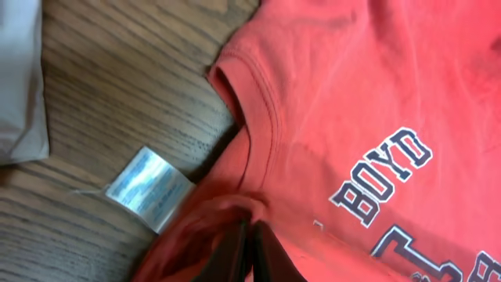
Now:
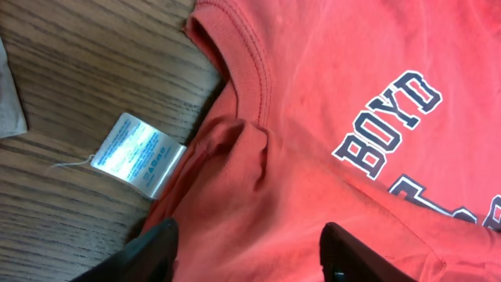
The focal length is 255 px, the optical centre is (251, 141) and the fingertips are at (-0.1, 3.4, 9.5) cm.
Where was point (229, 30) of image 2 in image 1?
[248, 80]
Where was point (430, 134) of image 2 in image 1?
[420, 187]
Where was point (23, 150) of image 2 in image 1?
[41, 174]
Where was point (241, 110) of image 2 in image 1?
[252, 155]
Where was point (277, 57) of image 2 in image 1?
[289, 108]
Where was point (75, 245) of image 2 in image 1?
[74, 273]
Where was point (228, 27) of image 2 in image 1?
[248, 78]
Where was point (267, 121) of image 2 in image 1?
[274, 165]
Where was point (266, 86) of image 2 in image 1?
[277, 133]
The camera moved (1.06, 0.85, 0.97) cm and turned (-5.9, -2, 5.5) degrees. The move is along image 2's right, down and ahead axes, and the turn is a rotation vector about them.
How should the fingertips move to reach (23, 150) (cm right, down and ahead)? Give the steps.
In image 1: (41, 174)
Lens distortion: small
With the camera's turn undone = (41, 174) rotated by (5.9, 2, -5.5) degrees = (61, 166)
Shift in x = 61 − 23 = 38 px
Pixels from centre = 61 − 251 = -190 px
Depth = (focal length × move right − pixels from centre × move ahead) / shift = (255 × 1.06 − (-190) × 0.97) / 38 = (270.3 − (-184.3)) / 38 = 454.6 / 38 = 12.0 cm
Right of the camera ≈ -10.9 cm
Down from the camera ≈ 0.4 cm
Offset = (right, down, depth) − fingertips = (-10.9, 0.4, 12.0) − (-0.1, 3.4, 9.5) = (-10.8, -3.0, 2.5) cm
Would closing now pinch that exact spot? no
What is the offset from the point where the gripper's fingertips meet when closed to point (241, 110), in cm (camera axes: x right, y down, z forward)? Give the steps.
In image 1: (252, 155)
Lens distortion: small
With the camera's turn undone = (252, 155) rotated by (5.9, 2, -5.5) degrees = (261, 128)
Shift in x = 261 − 241 = 20 px
Pixels from centre = 261 − 251 = 10 px
Depth = (focal length × move right − pixels from centre × move ahead) / shift = (255 × 1.06 − 10 × 0.97) / 20 = (270.3 − 9.7) / 20 = 260.6 / 20 = 13.0 cm
Right of the camera = (x − centre x) × depth / focal length = (241 − 251) × 13.0 / 255 = -0.5 cm
Down from the camera = (y − centre y) × depth / focal length = (110 − 141) × 13.0 / 255 = -1.6 cm
Offset = (right, down, depth) − fingertips = (-0.5, -1.6, 13.0) − (-0.1, 3.4, 9.5) = (-0.4, -5.0, 3.5) cm
Would closing now pinch that exact spot? no
